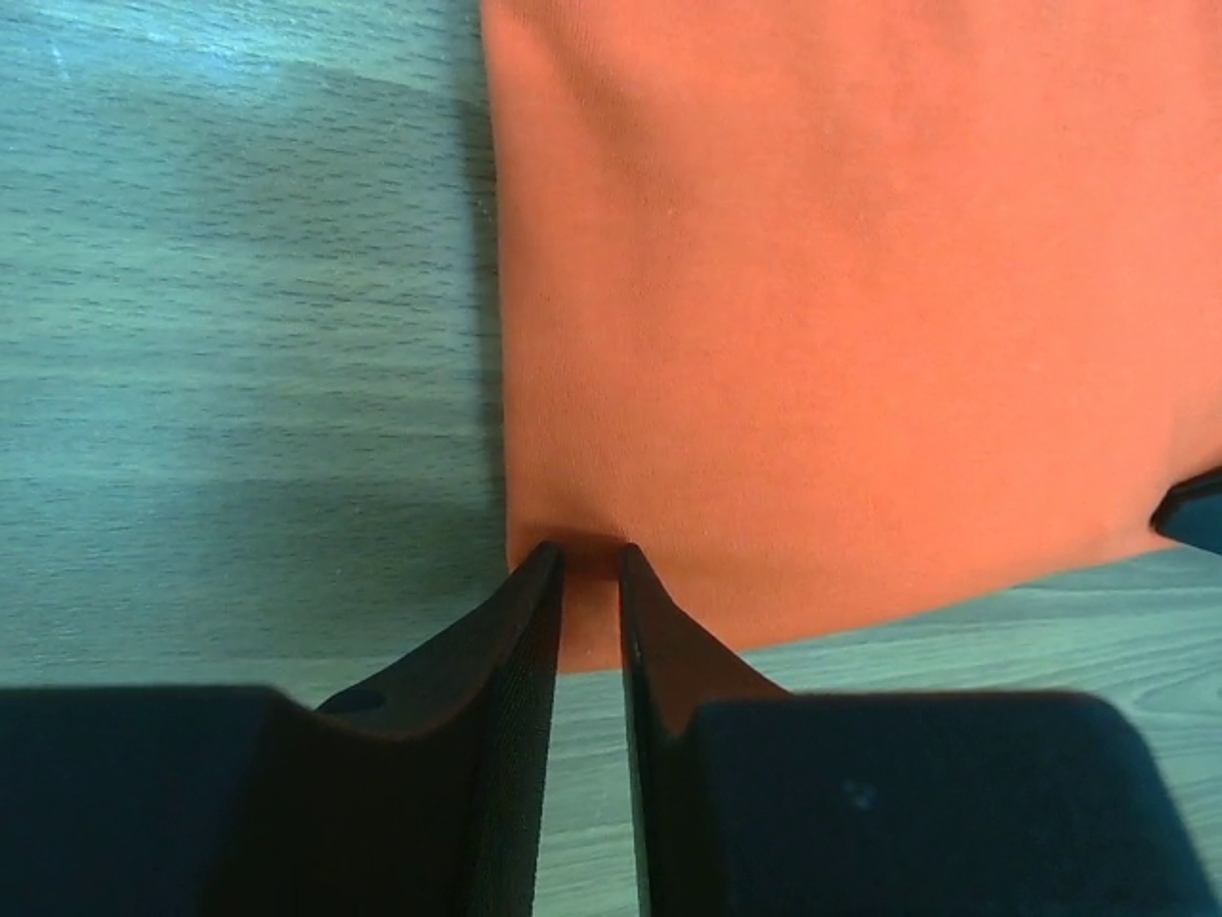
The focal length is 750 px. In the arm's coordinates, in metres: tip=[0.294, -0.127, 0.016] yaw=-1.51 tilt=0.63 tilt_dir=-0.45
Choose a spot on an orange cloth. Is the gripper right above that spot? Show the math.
Orange cloth: at (863, 272)
Spot straight below the gripper: (584, 546)
Error right in the picture ≈ 0.057 m
Error up in the picture ≈ 0.052 m
Picture right, in the arm's axes = (cos(yaw), sin(yaw)) = (cos(-1.51), sin(-1.51)) = (0.061, -0.998)
Picture up, in the arm's axes = (-sin(yaw), cos(yaw)) = (0.998, 0.061)
Move = error right · picture right + error up · picture up = 0.057 · (0.061, -0.998) + 0.052 · (0.998, 0.061) = (0.055, -0.054) m
New position = tip + move = (0.294, -0.127) + (0.055, -0.054) = (0.349, -0.181) m
Length of the move = √(0.055² + (-0.054)²) = 0.077 m
Lined up (within 0.02 m)? 0.077 ≥ 0.02, so no
